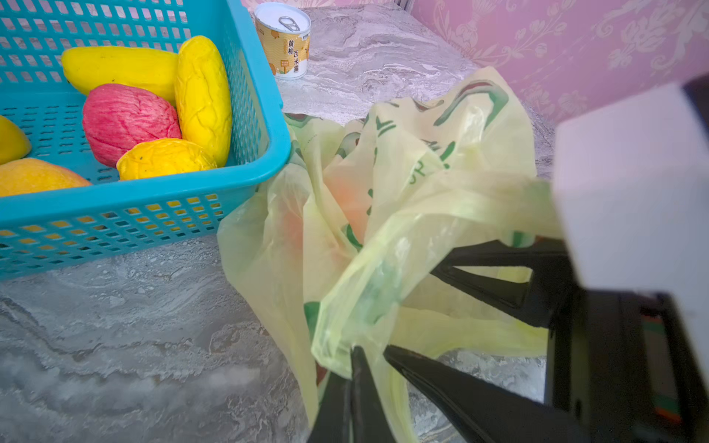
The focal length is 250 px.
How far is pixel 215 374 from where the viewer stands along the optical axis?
17.7 centimetres

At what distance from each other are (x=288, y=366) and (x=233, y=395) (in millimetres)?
40

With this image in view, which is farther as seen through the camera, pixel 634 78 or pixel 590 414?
pixel 634 78

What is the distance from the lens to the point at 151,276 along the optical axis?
199mm

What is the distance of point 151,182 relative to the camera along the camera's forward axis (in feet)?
0.459

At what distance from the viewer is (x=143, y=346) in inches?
6.92

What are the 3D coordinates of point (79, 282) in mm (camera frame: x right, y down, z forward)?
(-204, 46, 186)

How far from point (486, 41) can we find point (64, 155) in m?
0.757

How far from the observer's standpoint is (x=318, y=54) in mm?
428

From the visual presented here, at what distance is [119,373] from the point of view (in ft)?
0.544

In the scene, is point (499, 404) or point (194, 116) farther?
point (194, 116)

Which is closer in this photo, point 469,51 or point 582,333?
point 582,333

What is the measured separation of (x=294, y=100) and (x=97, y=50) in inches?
7.78

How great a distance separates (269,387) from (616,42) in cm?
71.3

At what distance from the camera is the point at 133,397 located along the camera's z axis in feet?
0.530

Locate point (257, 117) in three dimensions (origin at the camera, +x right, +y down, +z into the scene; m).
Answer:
(-0.070, -0.069, 0.184)

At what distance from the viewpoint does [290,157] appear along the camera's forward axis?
6.68 inches
